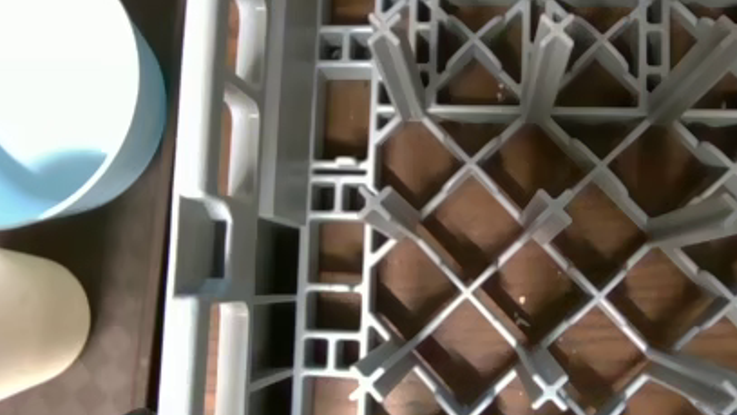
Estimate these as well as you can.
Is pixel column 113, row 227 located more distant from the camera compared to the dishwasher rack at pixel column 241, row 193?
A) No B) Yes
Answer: B
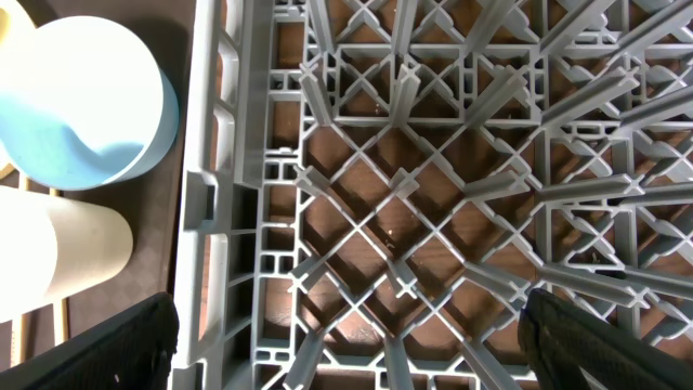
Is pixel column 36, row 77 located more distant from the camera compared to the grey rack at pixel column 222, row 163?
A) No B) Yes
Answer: B
